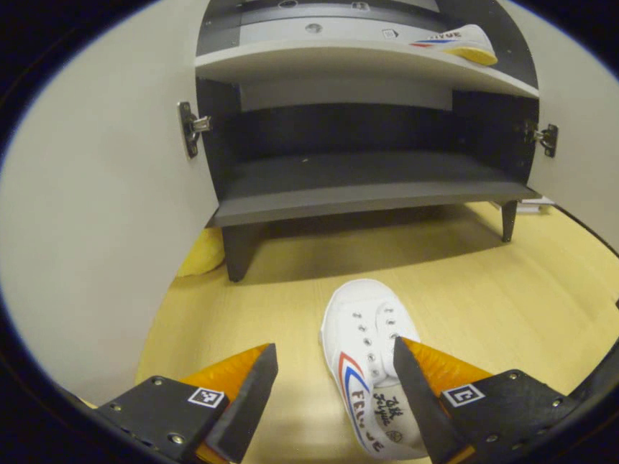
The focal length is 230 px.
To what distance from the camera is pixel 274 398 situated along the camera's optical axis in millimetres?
174

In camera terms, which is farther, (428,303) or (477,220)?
(477,220)

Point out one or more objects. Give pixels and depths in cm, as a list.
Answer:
- white canvas shoe (367, 363): 16.0 cm
- wooden floor (515, 294): 22.0 cm

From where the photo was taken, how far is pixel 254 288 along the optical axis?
30.9 cm

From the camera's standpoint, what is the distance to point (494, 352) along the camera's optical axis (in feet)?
0.539

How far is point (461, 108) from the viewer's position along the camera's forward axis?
0.349 metres

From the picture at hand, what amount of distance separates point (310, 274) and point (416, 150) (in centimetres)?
36.5

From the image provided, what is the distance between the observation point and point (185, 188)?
18.3 centimetres

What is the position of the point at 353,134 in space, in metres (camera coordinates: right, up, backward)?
(0.084, 0.220, -0.414)

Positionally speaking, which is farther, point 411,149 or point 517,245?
point 411,149

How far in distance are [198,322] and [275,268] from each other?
0.482ft

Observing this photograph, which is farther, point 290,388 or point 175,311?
point 175,311

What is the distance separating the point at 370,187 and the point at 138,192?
9.26 inches

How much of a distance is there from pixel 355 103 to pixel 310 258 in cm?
34.0

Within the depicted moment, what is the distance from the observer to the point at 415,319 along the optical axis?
23.3 cm

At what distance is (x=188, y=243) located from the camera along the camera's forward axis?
18.3 cm

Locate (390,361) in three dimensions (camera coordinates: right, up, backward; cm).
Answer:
(6.6, -12.6, -15.9)

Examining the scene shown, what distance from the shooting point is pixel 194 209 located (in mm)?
198
